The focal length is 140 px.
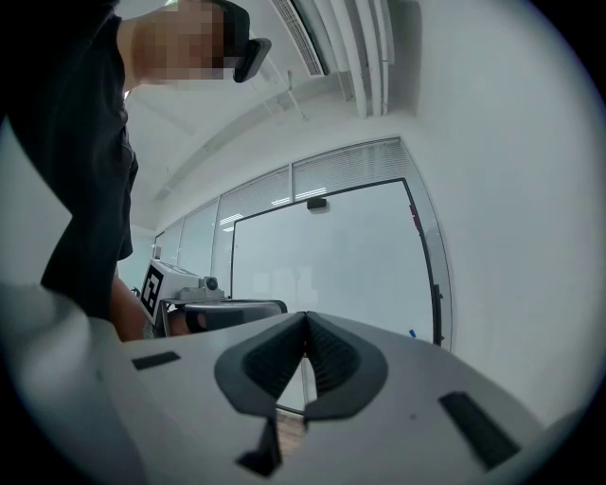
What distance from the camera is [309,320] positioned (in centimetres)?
10.2

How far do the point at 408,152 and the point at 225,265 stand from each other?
84.75 inches

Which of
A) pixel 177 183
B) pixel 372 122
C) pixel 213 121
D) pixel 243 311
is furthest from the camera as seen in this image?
pixel 177 183

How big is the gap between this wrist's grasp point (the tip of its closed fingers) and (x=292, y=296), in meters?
0.719

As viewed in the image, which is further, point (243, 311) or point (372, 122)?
point (372, 122)

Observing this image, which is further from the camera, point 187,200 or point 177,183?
point 177,183

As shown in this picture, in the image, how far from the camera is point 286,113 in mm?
1685

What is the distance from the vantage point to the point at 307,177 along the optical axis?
4.325ft

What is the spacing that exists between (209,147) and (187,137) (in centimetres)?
43.7

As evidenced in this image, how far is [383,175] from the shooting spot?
41.33 inches

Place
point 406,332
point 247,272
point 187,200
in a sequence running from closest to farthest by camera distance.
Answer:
1. point 406,332
2. point 247,272
3. point 187,200

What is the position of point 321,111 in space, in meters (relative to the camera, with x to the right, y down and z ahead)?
(0.204, -1.638, 1.435)

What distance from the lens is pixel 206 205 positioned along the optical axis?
1948 mm

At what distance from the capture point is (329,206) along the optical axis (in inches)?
31.79

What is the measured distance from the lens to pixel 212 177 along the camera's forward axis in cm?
204.6

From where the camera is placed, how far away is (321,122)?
138.8cm

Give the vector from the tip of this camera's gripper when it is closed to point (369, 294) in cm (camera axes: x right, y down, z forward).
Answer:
(31.5, 20.1, 52.0)

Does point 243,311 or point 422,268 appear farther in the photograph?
point 422,268

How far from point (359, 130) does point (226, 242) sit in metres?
1.892

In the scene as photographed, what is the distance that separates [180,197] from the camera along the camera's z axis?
2.540 metres

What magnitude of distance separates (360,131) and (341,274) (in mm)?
1408

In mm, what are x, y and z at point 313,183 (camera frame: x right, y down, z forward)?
(80, -538, 1278)

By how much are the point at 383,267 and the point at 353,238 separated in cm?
21.0

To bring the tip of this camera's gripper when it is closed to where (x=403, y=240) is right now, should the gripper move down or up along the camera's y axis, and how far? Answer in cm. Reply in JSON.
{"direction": "up", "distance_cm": 5.7}

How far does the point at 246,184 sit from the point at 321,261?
145.8cm

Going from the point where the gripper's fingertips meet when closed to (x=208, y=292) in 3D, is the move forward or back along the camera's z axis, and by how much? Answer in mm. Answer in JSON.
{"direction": "forward", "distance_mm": 53}

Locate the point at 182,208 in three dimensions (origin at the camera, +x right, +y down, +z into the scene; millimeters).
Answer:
(-2514, -655, 2358)
